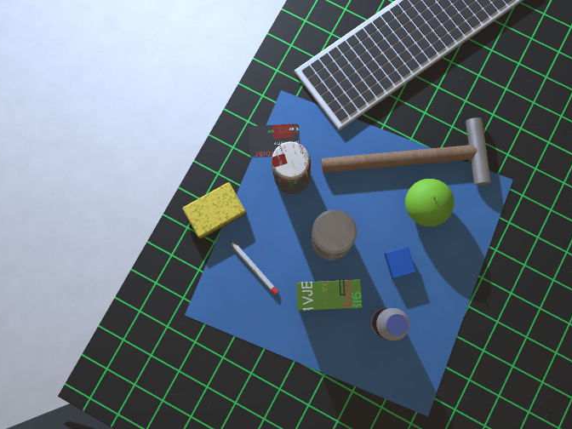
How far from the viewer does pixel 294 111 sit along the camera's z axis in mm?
1044

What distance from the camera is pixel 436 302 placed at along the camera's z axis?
98.5 cm

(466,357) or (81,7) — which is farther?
(81,7)

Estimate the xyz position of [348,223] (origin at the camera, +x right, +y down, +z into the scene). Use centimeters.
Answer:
(9.2, 1.3, 88.7)

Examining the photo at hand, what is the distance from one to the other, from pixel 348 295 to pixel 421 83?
429mm

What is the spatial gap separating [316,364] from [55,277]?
1.175 m

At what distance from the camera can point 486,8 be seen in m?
1.044

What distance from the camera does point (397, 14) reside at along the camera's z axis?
1048 mm

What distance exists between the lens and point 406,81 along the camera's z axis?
1.033 meters

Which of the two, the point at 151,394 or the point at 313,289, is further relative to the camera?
the point at 151,394

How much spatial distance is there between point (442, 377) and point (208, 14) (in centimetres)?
146.8

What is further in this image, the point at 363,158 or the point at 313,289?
the point at 363,158

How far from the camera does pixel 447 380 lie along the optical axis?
0.967m

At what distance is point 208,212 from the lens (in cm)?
99.4

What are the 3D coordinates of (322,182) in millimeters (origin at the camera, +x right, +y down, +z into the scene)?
(61, -54, 1023)

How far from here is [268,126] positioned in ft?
3.412

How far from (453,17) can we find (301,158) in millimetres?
396
